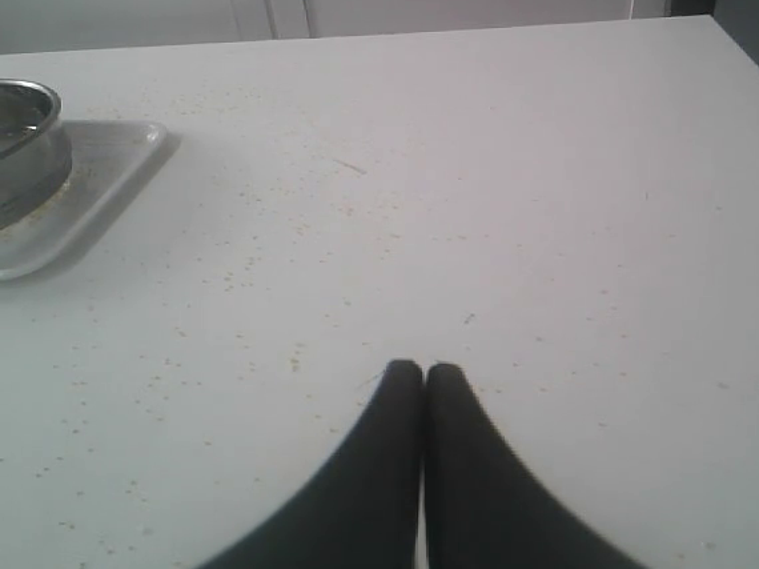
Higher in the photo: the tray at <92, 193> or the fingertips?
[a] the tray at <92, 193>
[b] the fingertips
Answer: [a] the tray at <92, 193>
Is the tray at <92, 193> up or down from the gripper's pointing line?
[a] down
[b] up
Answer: [a] down
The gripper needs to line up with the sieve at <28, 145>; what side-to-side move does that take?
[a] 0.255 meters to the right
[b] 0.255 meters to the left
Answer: [b] 0.255 meters to the left
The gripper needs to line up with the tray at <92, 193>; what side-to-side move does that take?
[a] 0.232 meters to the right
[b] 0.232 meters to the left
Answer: [b] 0.232 meters to the left
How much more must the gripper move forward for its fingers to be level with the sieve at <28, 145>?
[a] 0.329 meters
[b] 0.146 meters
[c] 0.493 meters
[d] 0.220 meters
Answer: [a] 0.329 meters
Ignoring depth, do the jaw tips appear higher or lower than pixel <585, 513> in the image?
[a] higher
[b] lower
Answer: [a] higher
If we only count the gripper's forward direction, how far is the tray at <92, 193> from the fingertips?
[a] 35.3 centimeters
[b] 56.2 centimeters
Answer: [a] 35.3 centimeters
